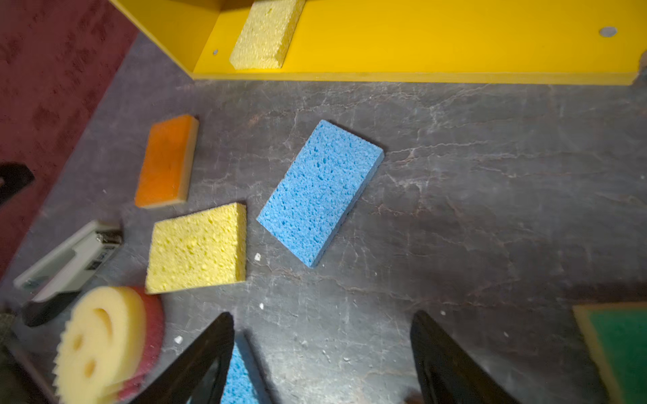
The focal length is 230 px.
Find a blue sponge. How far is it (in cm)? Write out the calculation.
Position in the image: (308, 205)
Edges: (284, 244), (354, 135)
Size in pixels = √((354 − 284)² + (244 − 135)²) = 130 px
Actual size ≈ 11.9 cm
Depth = focal length × actual size / size in pixels = 230 × 11.9 / 130 = 21.1 cm
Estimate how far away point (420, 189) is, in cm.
20.0
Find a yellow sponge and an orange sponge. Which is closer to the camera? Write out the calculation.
Yellow sponge: at (196, 257), depth ≈ 23.9 cm
Orange sponge: at (164, 175), depth ≈ 28.8 cm
Comparison: 23.9 < 28.8
Closer: yellow sponge
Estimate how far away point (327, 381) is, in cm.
18.1
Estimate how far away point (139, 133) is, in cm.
37.3
